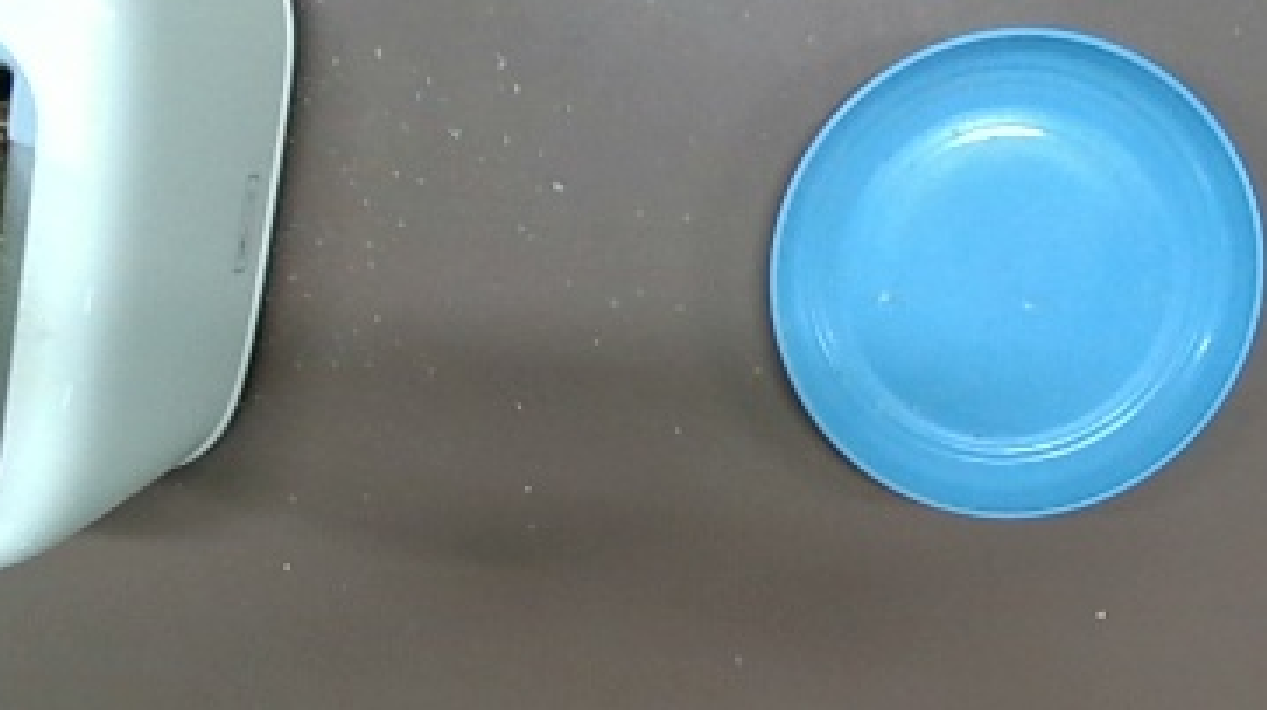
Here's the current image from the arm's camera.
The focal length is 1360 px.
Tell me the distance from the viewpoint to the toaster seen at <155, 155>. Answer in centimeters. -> 41.6 centimeters
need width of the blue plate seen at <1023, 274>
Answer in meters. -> 0.200 meters
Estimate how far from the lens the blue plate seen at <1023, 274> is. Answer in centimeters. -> 55.8 centimeters
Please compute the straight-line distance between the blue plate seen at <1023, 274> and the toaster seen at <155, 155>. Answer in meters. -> 0.328 meters
